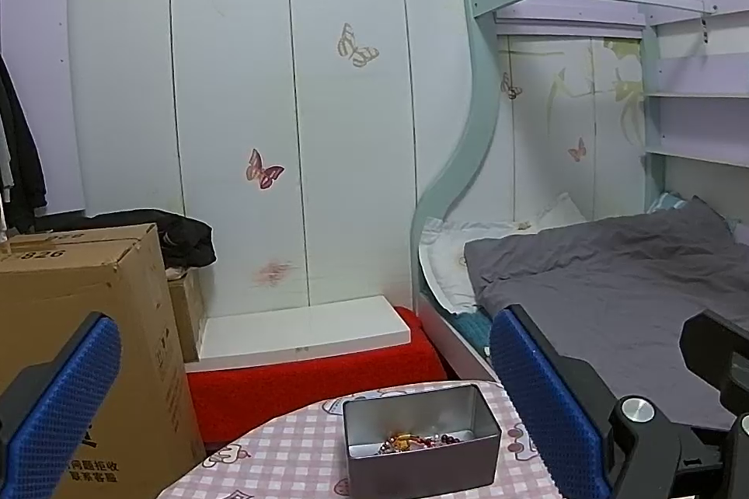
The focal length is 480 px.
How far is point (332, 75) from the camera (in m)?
1.538
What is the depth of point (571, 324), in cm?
99.7
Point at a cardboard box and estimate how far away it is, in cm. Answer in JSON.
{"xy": [184, 290], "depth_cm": 124.4}
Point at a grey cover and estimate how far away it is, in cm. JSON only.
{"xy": [611, 290], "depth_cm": 109.9}
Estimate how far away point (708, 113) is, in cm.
132.0
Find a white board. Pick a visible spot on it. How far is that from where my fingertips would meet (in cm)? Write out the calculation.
Where the fingertips would meet: at (306, 304), depth ≈ 13.1 cm
White board: at (352, 62), depth ≈ 153.9 cm
Forward = object depth − fingertip depth = 153.9 − 13.1 = 140.8 cm
Right of the fingertips ≈ 14.8 cm
Down from the fingertips ≈ -41.6 cm
Total distance = √(forward² + right² + down²) = √(140.8² + 14.8² + (-41.6)²) = 147.6 cm
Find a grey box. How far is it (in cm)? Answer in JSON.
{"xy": [460, 413], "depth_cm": 45.0}
